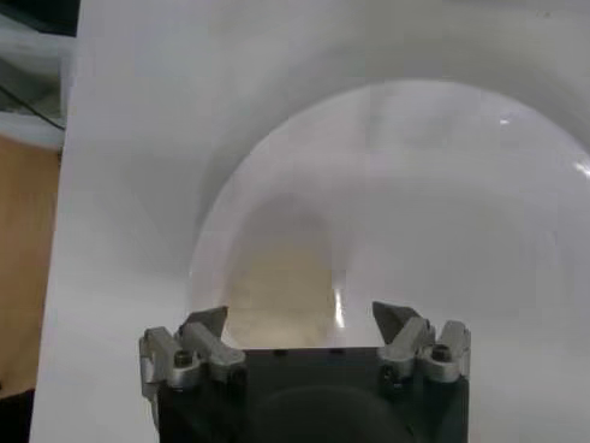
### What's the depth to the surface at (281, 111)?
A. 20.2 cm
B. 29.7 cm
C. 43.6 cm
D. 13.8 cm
B

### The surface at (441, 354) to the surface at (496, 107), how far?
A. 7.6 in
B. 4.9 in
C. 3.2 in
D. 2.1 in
A

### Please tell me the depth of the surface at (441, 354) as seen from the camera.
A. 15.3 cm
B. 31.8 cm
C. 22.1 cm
A

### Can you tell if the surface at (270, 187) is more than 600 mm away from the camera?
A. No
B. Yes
A

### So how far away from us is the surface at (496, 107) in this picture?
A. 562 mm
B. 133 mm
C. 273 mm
C

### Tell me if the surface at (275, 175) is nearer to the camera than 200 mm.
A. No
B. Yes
A

